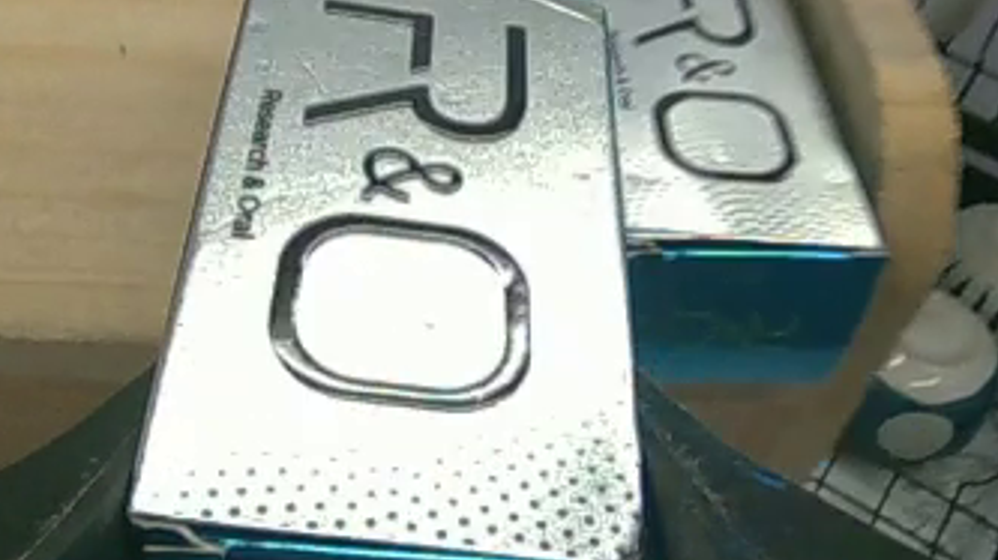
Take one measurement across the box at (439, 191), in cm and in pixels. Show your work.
Real span ≈ 4.8 cm
Edges: (197, 215), (615, 175)
Span in pixels = √((615 - 197)² + (215 - 175)²) = 420 px
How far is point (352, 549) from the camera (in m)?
0.103
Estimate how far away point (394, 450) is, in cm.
10.9
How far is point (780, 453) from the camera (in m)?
0.258
